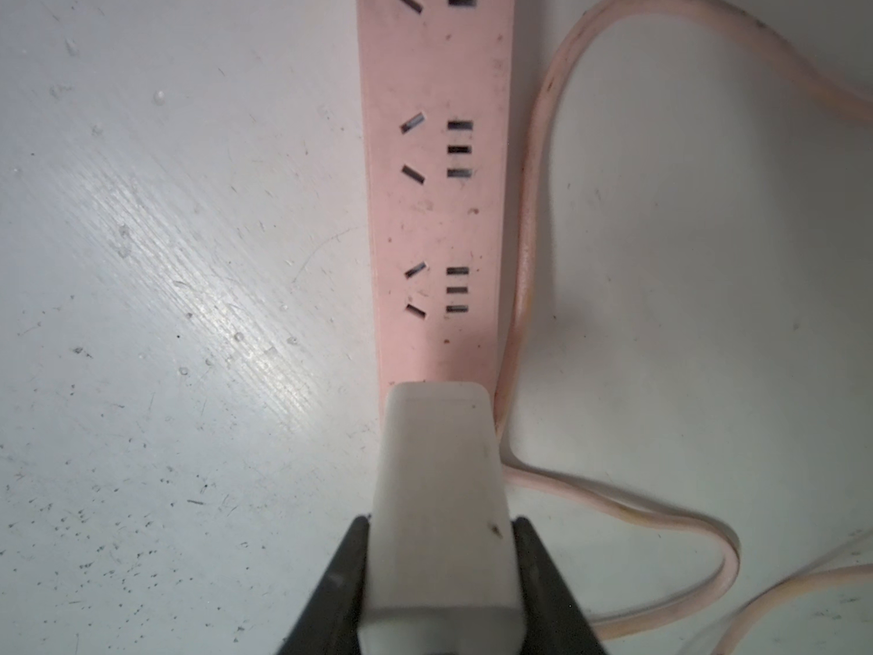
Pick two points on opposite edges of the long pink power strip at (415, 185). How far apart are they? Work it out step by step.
Real span ≈ 4.3 cm
Endpoints: (368, 185), (504, 185)
Span in pixels = 504 - 368 = 136 px
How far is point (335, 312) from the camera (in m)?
0.164
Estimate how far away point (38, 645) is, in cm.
21.3
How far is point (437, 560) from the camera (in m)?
0.073
